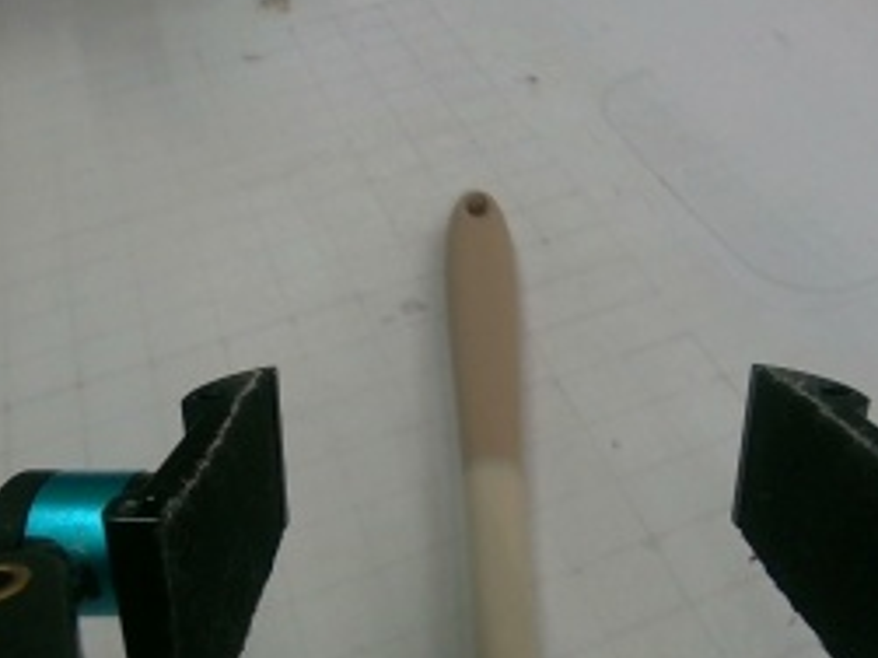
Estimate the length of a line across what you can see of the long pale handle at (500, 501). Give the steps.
Physical span ≈ 1.6 cm
Edge pixels: (466, 504), (526, 500)
Span in pixels = sqrt((526 - 466)^2 + (504 - 500)^2) = 60 px
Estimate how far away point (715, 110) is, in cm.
31.7
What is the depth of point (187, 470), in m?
0.077
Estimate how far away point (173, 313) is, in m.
0.265
